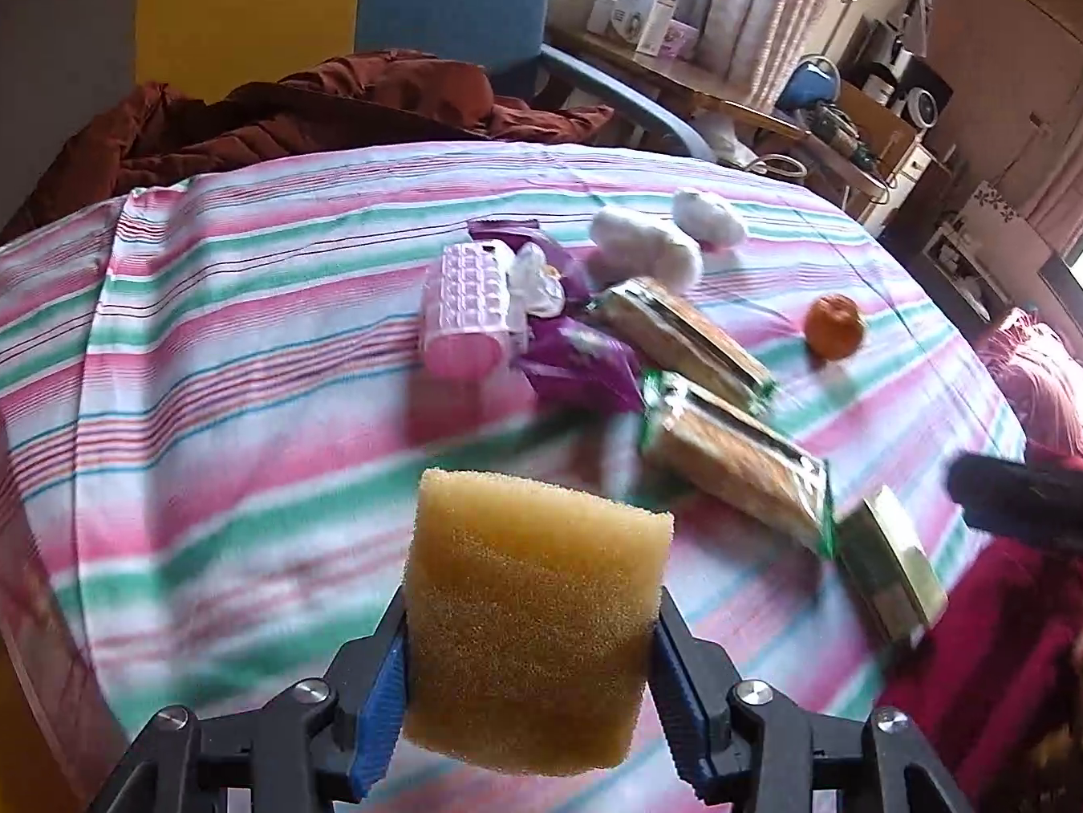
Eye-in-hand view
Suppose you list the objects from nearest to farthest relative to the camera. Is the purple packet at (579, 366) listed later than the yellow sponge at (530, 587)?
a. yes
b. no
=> a. yes
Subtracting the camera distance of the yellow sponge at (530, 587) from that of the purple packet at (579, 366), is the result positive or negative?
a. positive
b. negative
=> a. positive
